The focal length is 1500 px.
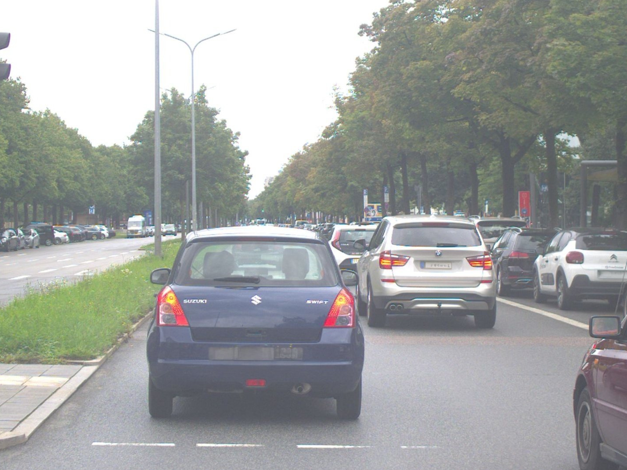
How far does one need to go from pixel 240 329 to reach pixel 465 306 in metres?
10.3

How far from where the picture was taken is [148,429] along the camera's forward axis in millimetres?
10980

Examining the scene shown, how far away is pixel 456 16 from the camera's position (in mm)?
46396

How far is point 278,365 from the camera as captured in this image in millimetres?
10807

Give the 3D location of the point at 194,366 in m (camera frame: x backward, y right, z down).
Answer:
(-10.78, -0.86, 0.94)

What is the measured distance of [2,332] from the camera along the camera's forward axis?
15.9 m

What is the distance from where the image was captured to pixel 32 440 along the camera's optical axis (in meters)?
10.1

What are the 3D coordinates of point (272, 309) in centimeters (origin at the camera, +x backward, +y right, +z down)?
(-1087, -29, 53)

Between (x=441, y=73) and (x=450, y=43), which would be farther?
(x=441, y=73)

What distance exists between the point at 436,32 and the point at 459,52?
29.4 feet

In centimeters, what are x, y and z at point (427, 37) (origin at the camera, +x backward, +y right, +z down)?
(-4970, 374, -647)

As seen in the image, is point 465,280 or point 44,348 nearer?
point 44,348

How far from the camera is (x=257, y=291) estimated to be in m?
11.0

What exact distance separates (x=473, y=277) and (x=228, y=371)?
34.8ft

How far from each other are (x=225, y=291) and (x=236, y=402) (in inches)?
33.9

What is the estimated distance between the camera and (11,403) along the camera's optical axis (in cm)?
1246

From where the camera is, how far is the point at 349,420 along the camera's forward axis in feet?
37.7

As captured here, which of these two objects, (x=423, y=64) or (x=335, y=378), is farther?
(x=423, y=64)

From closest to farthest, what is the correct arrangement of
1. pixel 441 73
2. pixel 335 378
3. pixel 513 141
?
pixel 335 378 < pixel 441 73 < pixel 513 141

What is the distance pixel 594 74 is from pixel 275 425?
1743 centimetres

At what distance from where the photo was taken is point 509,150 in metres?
49.3

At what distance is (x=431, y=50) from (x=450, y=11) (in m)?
2.42

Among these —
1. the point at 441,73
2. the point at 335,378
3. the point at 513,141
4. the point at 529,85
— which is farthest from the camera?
the point at 513,141
